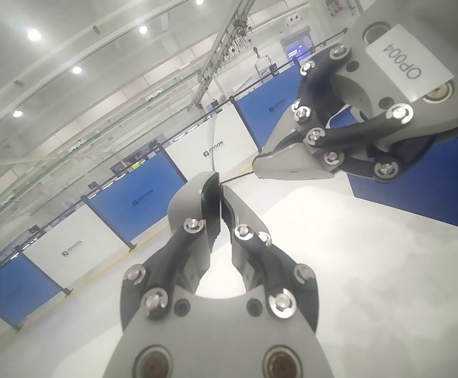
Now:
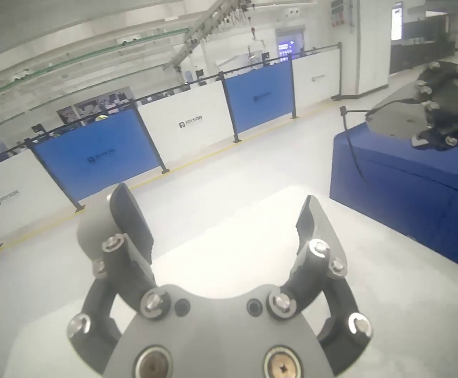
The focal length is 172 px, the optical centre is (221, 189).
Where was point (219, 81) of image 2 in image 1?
[232, 104]
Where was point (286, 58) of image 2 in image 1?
[292, 61]
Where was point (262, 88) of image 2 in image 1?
[278, 98]
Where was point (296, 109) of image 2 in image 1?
hidden
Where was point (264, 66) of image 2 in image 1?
[273, 76]
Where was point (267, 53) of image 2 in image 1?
[274, 65]
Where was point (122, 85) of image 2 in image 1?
[157, 133]
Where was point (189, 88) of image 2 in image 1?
[206, 119]
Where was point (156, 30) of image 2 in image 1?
[173, 79]
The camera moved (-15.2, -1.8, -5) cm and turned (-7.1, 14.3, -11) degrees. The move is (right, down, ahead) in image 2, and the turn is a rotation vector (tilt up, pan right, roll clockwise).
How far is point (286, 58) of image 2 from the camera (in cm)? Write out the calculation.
Match in image 1: (292, 61)
Lens distortion: too large to triangulate
Depth ≈ 312.9 cm
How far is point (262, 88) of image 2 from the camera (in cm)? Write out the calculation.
Match in image 1: (278, 98)
Lens distortion: small
Without the rotation = (278, 98) rotated by (7.1, -14.3, 11) degrees = (254, 85)
Disparity in x = 254 - 262 = -8 px, too small to triangulate
Depth ≈ 308.2 cm
